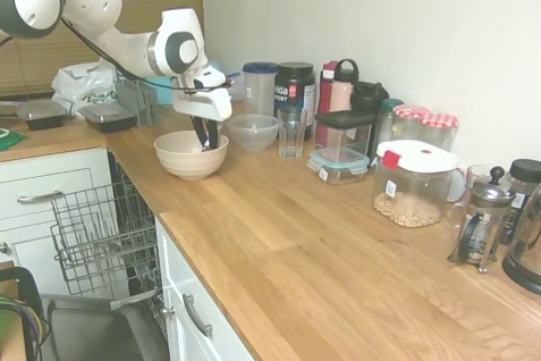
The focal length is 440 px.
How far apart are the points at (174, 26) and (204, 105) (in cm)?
19.4
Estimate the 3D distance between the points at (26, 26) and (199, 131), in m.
0.599
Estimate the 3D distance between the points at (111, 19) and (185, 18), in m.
0.246
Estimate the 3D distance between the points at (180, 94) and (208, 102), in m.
0.108
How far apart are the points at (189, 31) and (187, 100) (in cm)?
18.2
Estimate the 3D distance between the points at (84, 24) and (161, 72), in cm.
22.3
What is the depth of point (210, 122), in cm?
110.2
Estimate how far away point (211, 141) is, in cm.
114.2
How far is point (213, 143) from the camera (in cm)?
114.9
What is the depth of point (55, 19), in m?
0.614
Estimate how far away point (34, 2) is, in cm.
57.4
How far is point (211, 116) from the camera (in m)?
1.072
